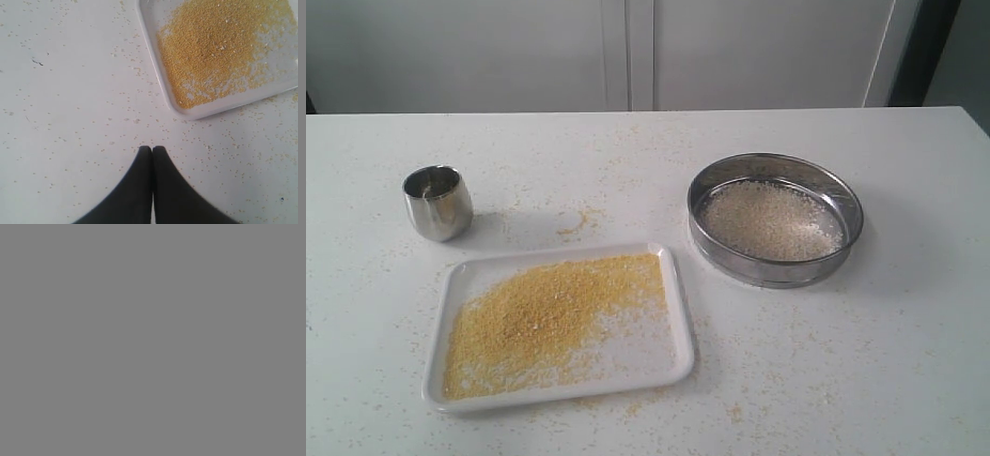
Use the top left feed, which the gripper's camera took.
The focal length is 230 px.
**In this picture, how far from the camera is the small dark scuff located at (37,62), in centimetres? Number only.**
28.7

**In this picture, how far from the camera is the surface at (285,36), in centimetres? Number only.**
34.8

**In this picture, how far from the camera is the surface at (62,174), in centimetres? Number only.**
26.8

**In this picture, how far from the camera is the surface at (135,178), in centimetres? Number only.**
8.4

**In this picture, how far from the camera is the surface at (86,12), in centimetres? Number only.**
31.0

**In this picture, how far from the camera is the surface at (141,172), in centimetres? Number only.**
8.8

